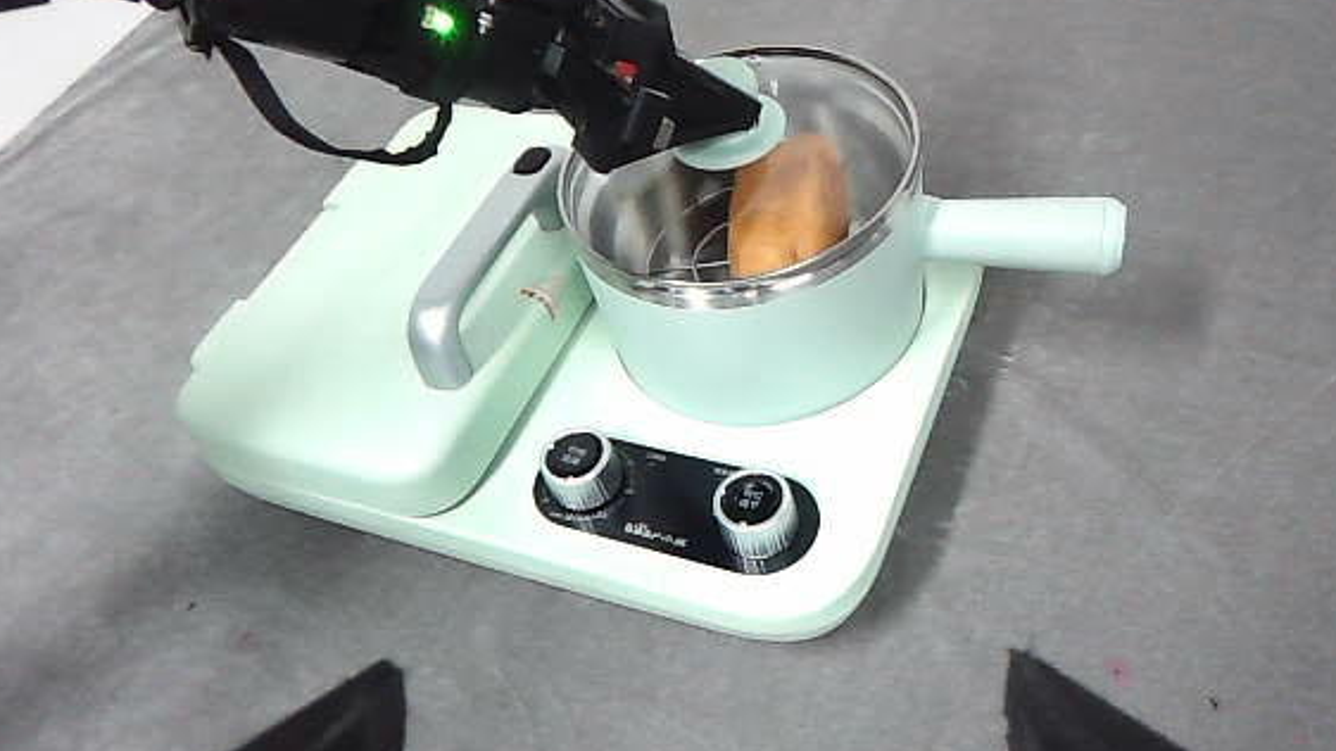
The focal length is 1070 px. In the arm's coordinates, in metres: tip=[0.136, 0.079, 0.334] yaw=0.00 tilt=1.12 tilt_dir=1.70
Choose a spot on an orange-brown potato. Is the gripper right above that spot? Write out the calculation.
Orange-brown potato: at (788, 215)
Where the gripper would land: below the image
Error right in the image ≈ -0.009 m
Error up in the image ≈ 0.314 m
Image right, in the arm's axes = (cos(yaw), sin(yaw)) = (cos(0.00), sin(0.00)) = (1.000, 0.000)
Image up, in the arm's axes = (-sin(yaw), cos(yaw)) = (0.000, 1.000)
Move = error right · image right + error up · image up = -0.009 · (1.000, 0.000) + 0.314 · (0.000, 1.000) = (-0.009, 0.314) m
New position = tip + move = (0.136, 0.079) + (-0.009, 0.314) = (0.127, 0.393) m
Distance to move = √((-0.009)² + 0.314²) = 0.314 m
Lined up (within 0.02 m)? 0.314 ≥ 0.02, so no
